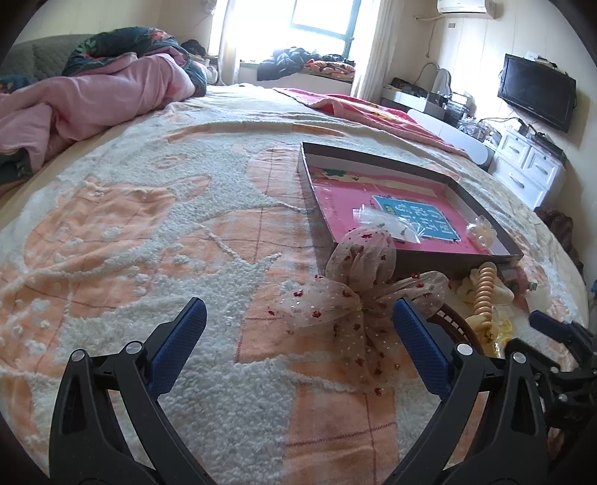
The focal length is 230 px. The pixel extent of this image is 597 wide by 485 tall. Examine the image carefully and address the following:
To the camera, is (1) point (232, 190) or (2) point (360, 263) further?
(1) point (232, 190)

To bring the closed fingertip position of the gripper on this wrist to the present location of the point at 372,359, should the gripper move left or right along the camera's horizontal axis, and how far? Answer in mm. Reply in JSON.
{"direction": "right", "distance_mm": 45}

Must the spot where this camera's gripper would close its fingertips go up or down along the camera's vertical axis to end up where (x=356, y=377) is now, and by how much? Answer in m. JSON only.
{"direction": "down", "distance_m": 0.045}

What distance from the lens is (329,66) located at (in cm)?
220.7

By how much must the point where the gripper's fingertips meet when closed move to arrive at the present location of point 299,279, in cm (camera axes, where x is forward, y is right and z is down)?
(3.8, 0.1, -0.4)

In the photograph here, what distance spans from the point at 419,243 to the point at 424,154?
0.475m

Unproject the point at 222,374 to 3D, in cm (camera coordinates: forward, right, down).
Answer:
(10.1, -3.9, 7.2)

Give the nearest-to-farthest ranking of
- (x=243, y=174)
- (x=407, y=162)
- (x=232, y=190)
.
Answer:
(x=232, y=190)
(x=243, y=174)
(x=407, y=162)

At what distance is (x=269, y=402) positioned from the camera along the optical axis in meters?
0.094

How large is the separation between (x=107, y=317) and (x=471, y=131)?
8.010ft

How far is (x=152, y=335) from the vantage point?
70 mm

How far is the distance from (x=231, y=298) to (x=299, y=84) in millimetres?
2816

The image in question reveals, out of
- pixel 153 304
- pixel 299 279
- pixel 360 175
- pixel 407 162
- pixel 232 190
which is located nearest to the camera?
pixel 153 304

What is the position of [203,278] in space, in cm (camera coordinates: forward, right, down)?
(15.2, -6.7, 2.9)

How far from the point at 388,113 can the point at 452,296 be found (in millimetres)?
1487

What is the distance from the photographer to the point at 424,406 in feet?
0.309

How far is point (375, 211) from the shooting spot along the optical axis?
0.235 metres

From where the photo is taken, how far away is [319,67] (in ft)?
7.203

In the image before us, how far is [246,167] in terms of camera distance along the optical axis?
12.42 inches

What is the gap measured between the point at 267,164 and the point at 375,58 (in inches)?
111.22

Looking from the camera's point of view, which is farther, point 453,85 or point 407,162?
point 453,85

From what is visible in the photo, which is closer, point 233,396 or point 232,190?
point 233,396

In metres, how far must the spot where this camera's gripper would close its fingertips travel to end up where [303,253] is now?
0.068

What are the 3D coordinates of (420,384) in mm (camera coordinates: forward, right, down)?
(108, 77, 92)

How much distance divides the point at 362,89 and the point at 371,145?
7.851ft

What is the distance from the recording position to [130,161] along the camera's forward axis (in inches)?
11.67

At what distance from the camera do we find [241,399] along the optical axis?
9.2 centimetres
